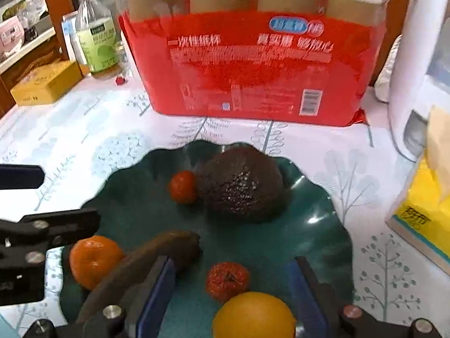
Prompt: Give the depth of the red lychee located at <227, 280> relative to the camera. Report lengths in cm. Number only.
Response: 16.6

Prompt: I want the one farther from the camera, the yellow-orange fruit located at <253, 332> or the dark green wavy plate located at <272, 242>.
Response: dark green wavy plate

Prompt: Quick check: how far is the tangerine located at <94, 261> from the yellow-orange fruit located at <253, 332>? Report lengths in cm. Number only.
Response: 12.5

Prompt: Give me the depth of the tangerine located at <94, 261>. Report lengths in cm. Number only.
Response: 16.8

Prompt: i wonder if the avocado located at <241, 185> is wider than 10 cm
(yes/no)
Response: no

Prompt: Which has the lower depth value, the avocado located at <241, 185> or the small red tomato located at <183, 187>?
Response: avocado

